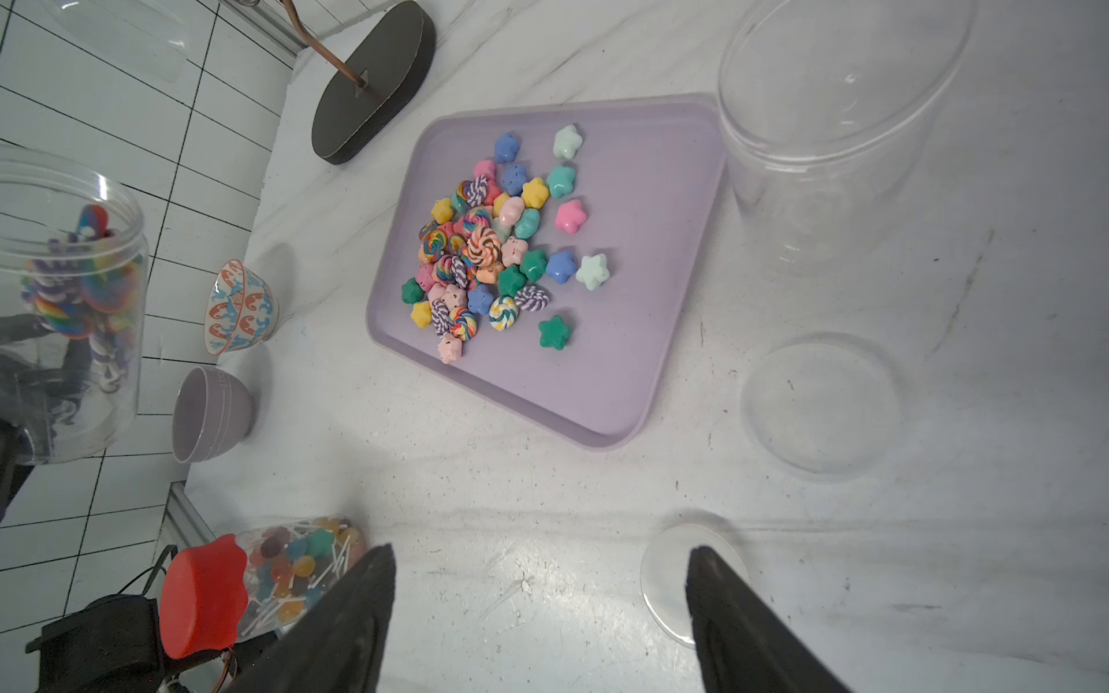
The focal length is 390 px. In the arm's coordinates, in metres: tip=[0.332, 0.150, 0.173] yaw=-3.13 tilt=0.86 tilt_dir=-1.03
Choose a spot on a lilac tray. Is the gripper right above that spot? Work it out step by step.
Lilac tray: pixel (648, 162)
Spot straight below the gripper: (678, 502)
Gap right in the image ≈ -0.002 m
Gap up in the image ≈ 0.209 m
Image right, in the arm's axes = (cos(yaw), sin(yaw)) = (cos(-3.13), sin(-3.13)) = (-1.000, -0.012)
Image up, in the arm's axes = (-sin(yaw), cos(yaw)) = (0.012, -1.000)
Move = gap right × image right + gap up × image up = -0.002 × (-1.000, -0.012) + 0.209 × (0.012, -1.000) = (0.005, -0.209) m
Target = tip + move = (0.332, 0.150) + (0.005, -0.209) = (0.337, -0.059) m
Length of the move = √(0.005² + (-0.209)²) = 0.209 m
Lined up (within 0.02 m)? 0.209 ≥ 0.02, so no
